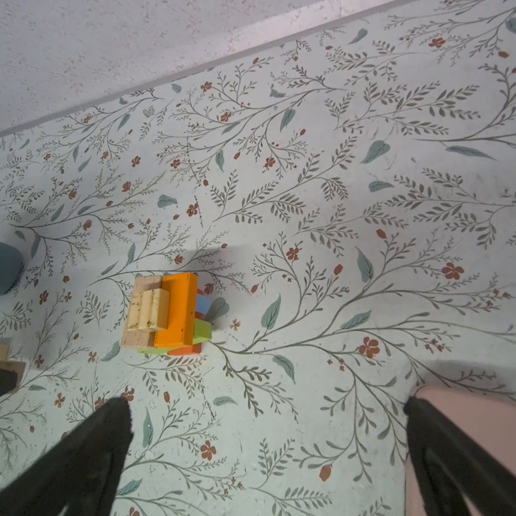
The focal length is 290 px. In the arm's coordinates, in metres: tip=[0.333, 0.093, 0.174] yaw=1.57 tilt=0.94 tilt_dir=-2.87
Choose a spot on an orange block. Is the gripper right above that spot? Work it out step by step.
Orange block: at (181, 284)
Where the gripper would land: (335, 399)
Offset right in the picture: about -0.116 m
Offset up in the picture: about 0.086 m
Picture right, in the arm's axes = (cos(yaw), sin(yaw)) = (cos(1.57), sin(1.57)) = (0.001, 1.000)
Picture up, in the arm's axes = (-sin(yaw), cos(yaw)) = (-1.000, 0.001)
Move = offset right * picture right + offset up * picture up = -0.116 * (0.001, 1.000) + 0.086 * (-1.000, 0.001) = (-0.086, -0.116) m
New position = tip + move = (0.333, 0.093) + (-0.086, -0.116) = (0.247, -0.023) m
Distance to move = sqrt((-0.086)^2 + (-0.116)^2) = 0.144 m
Lined up (within 0.02 m)? 0.144 >= 0.02, so no
